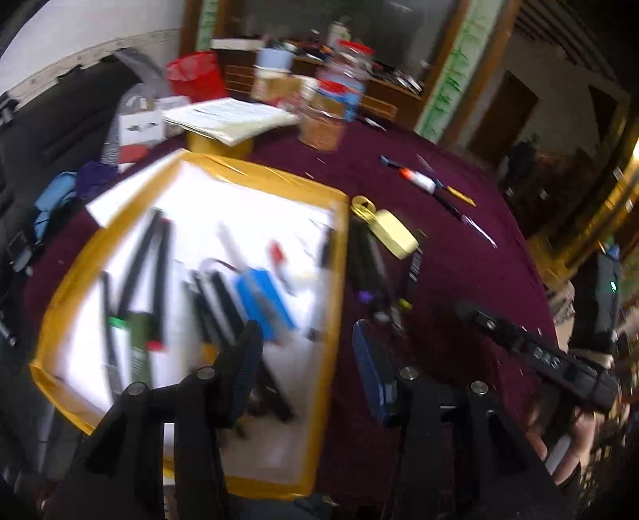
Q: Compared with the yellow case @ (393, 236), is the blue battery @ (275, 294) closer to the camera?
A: yes
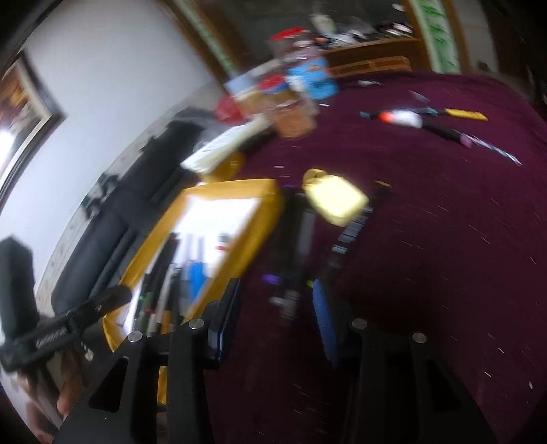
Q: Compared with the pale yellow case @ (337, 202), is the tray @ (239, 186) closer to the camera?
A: no
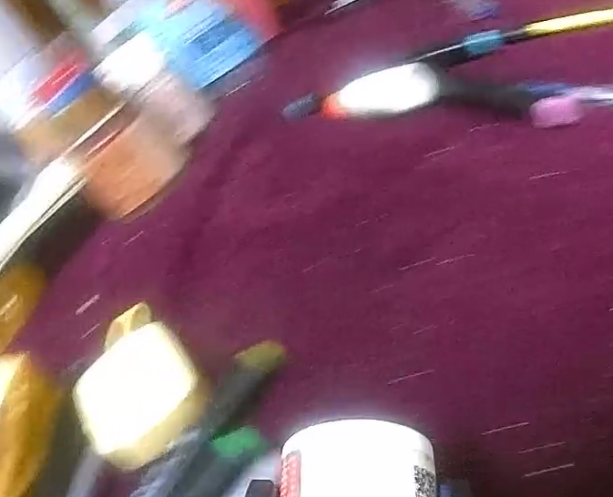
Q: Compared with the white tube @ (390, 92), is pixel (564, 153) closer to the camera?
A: yes
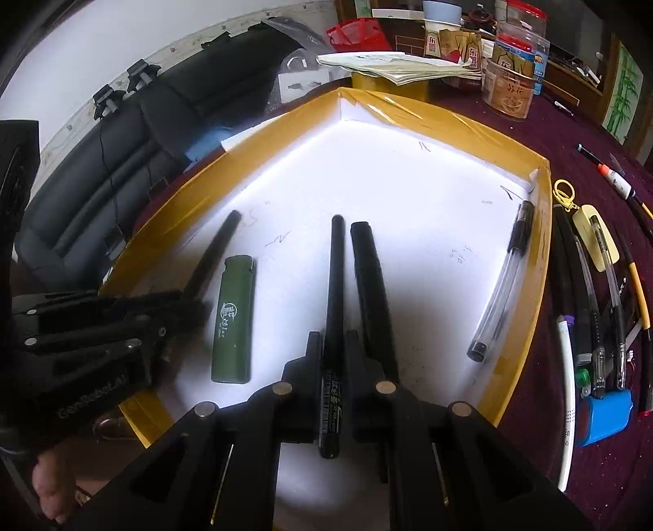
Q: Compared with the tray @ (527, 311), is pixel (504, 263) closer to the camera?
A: no
